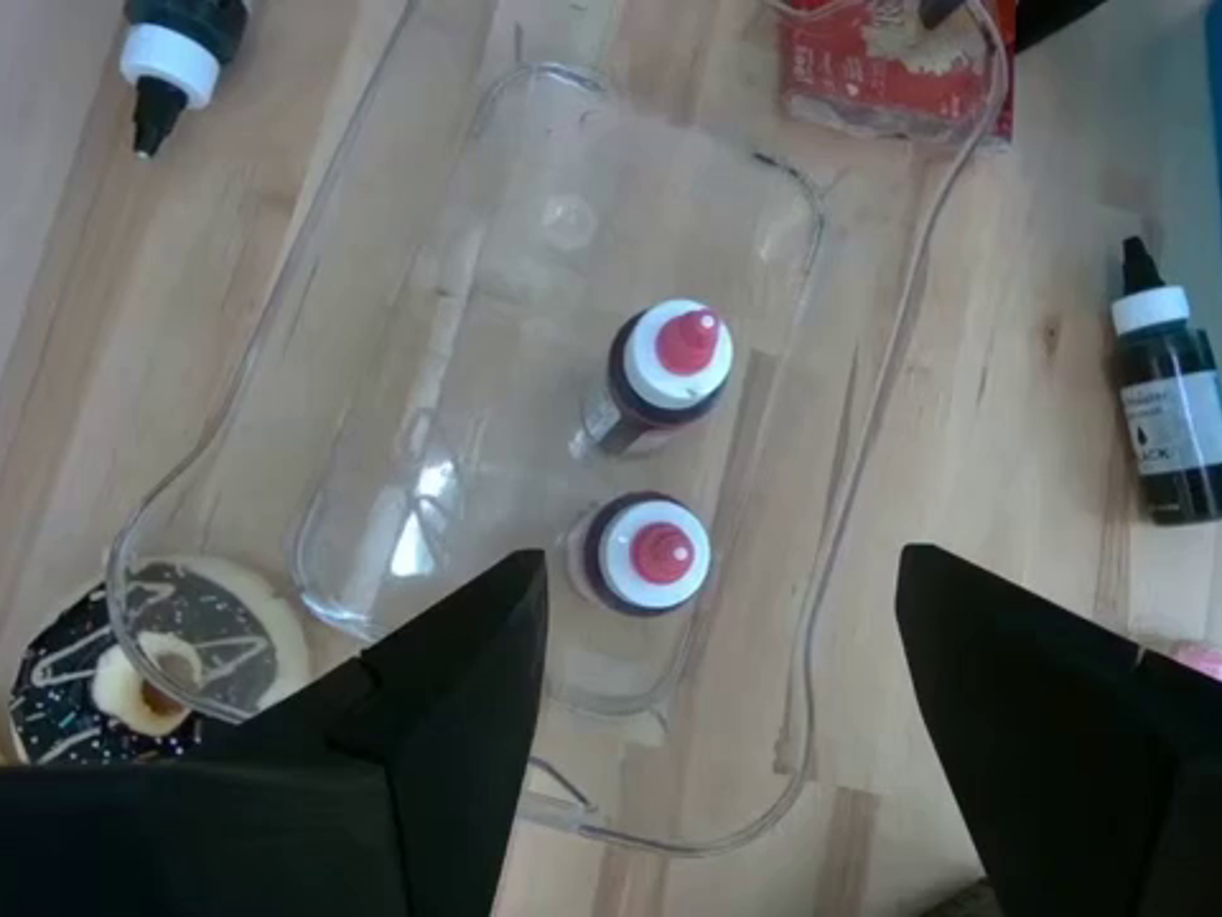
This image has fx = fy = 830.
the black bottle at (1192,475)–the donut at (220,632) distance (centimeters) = 35.4
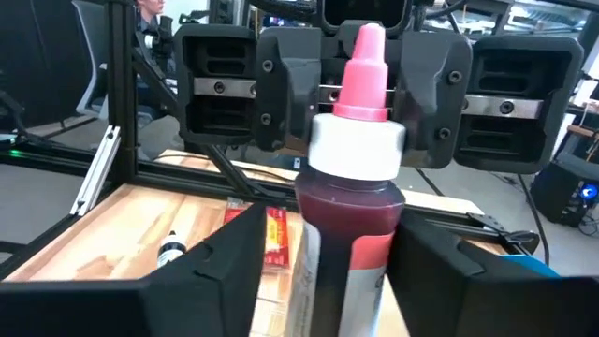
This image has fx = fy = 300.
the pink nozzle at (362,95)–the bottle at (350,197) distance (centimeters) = 2.6
